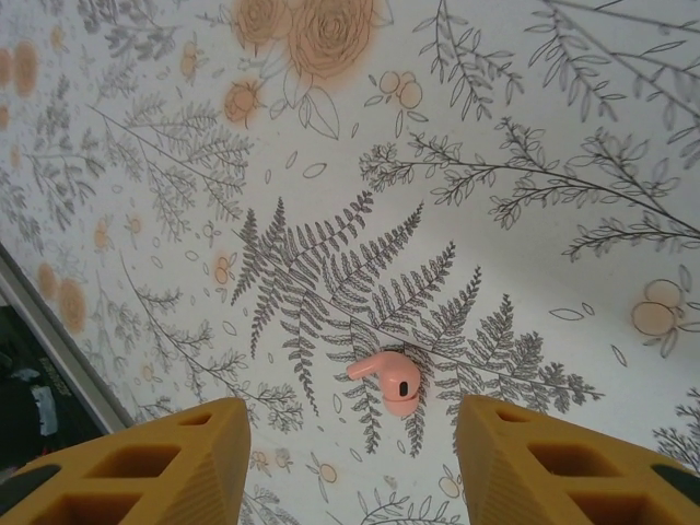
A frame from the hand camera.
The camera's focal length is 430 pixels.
> Which has more distance from the camera: the surface at (333,66) or the surface at (30,406)? Reply in plain English.
The surface at (30,406) is further.
> Is the surface at (633,101) less than 8 centimetres from the camera?
no
> how much further back is the surface at (340,54) compared to the surface at (596,463)
Measure in centimeters. Reply in plain English.
By about 10.2 centimetres.
> please estimate depth for the surface at (382,284)
Measure in centimeters. Reply in plain English.
Roughly 16.8 centimetres from the viewpoint.
> What's the z-distance of the surface at (377,34) from the camera (centimeters)? Reply in plain English.
16.1 centimetres, roughly.
> What distance separates the surface at (382,284) from the surface at (633,101) (centimeters)? Reply in plain English.
They're about 9.9 centimetres apart.
